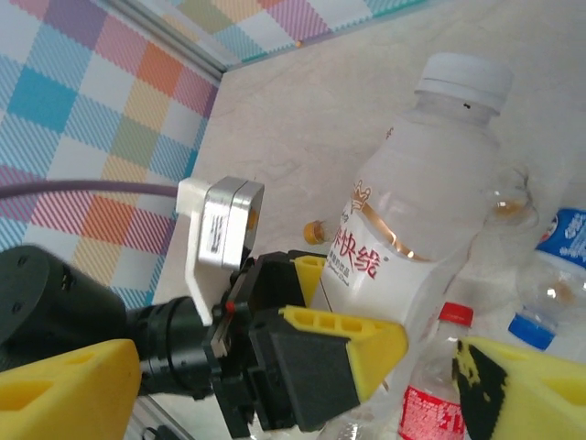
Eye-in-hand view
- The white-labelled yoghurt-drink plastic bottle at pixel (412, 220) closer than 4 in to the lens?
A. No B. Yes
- A.
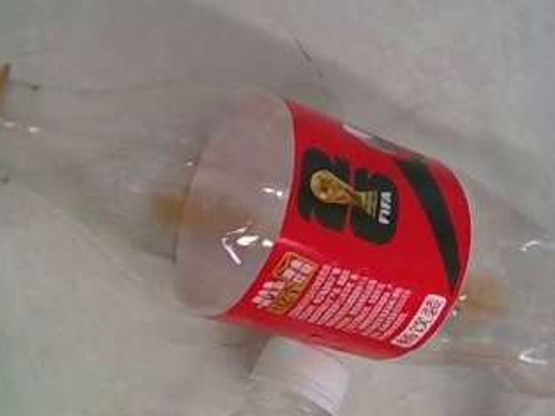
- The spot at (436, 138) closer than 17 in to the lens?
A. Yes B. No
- A.
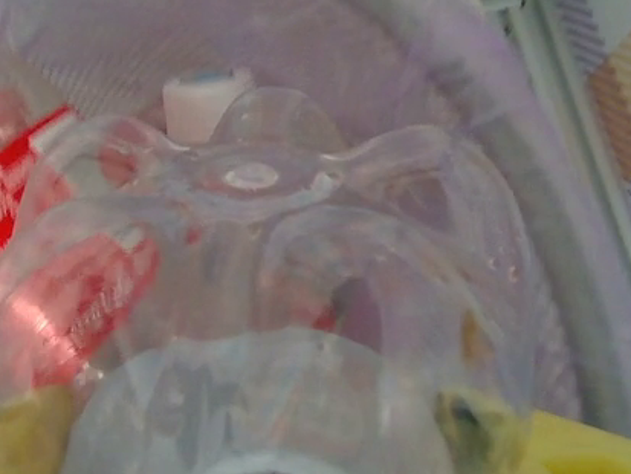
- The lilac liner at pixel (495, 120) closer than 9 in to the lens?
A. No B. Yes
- B.
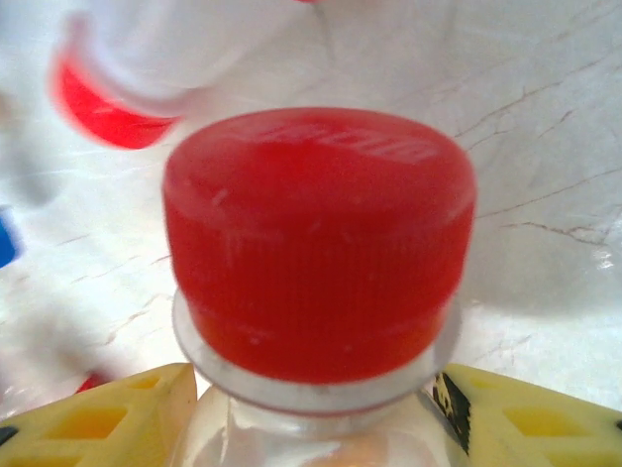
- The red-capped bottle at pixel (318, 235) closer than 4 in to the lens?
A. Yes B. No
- A.
